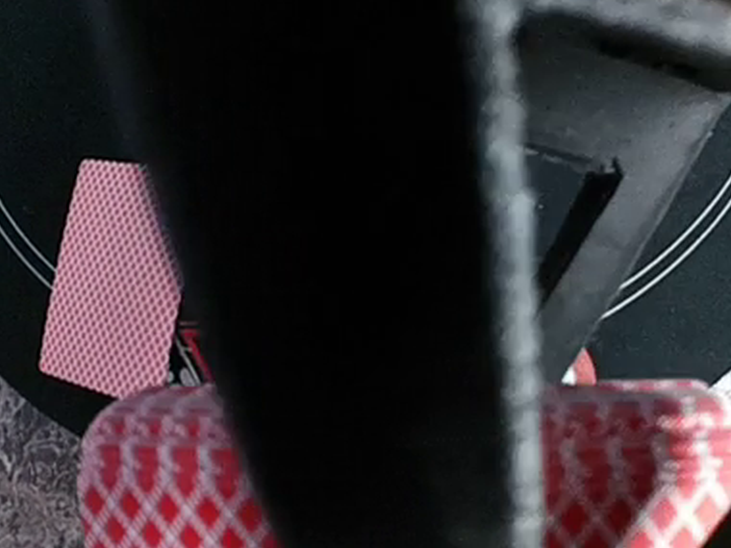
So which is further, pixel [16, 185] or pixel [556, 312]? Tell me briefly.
Of the two, pixel [16, 185] and pixel [556, 312], the farther is pixel [16, 185].
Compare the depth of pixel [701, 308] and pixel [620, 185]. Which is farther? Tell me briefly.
Between pixel [620, 185] and pixel [701, 308], the one that lies farther from the camera is pixel [701, 308].
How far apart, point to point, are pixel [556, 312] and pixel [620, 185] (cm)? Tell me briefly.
Straight-line distance, pixel [556, 312] to pixel [620, 185]: 2.2 cm.
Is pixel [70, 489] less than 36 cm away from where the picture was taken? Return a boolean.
true
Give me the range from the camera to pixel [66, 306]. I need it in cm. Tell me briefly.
Pixel [66, 306] appears at a camera distance of 24.5 cm.
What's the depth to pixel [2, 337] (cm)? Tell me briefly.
The range from the camera to pixel [2, 337] is 25.0 cm.
